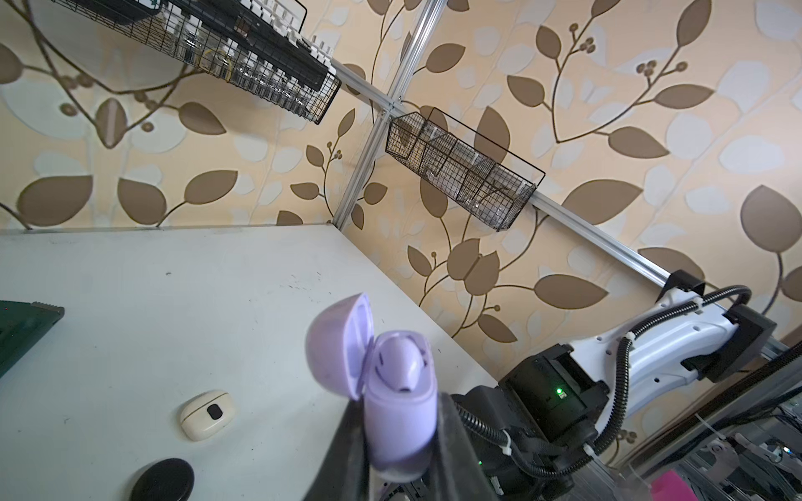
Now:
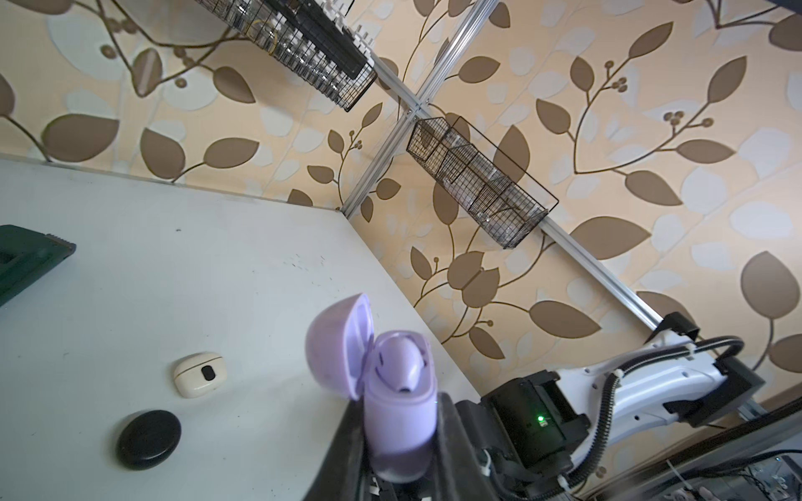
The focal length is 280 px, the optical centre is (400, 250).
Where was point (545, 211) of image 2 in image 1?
[533, 185]
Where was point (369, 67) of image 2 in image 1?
[331, 75]
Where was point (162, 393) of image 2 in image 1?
[170, 440]
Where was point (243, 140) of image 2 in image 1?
[221, 171]
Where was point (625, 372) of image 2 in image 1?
[637, 334]
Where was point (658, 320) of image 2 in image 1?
[665, 275]
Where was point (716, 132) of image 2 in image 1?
[691, 75]
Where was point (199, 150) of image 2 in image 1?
[179, 189]
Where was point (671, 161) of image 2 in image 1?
[651, 113]
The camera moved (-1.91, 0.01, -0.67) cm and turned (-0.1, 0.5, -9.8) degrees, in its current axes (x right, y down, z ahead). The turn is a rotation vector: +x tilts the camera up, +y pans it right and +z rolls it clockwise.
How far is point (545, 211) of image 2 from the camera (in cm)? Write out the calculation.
Same point in image 1: (533, 185)
Lens distortion: small
Without the rotation = (533, 185) rotated by (0.1, -0.5, 9.8) degrees = (539, 208)
Parallax in x = 539 − 545 = -6 px, too small to triangulate
Estimated depth ≈ 66.7 cm
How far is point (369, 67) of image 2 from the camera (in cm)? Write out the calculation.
Same point in image 1: (331, 75)
Lens distortion: small, but non-square pixels can throw off triangulation
Estimated depth ≈ 49.2 cm
